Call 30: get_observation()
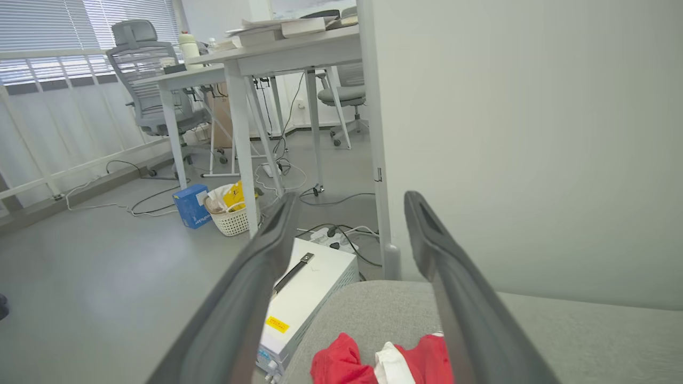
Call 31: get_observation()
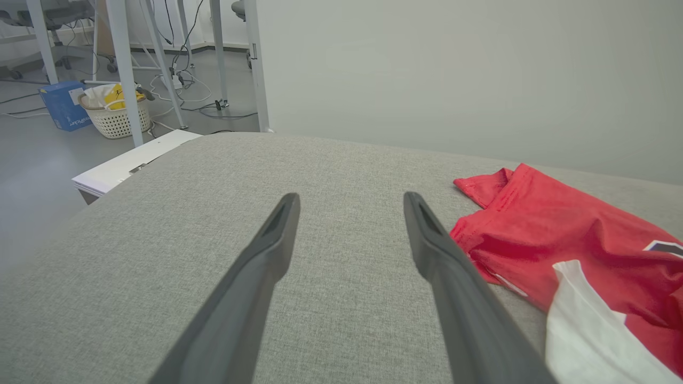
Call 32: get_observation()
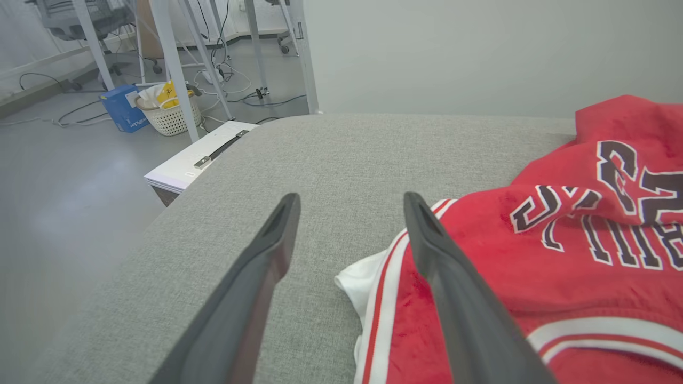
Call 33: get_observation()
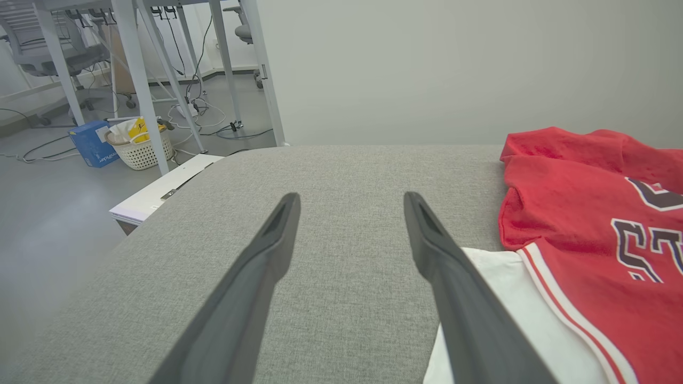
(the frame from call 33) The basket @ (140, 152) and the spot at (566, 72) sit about 62 in from each other.
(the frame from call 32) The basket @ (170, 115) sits 48 in from the camera.
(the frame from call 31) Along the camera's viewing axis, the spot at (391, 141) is 26 in out.
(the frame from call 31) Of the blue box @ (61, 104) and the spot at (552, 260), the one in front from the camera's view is the spot at (552, 260).
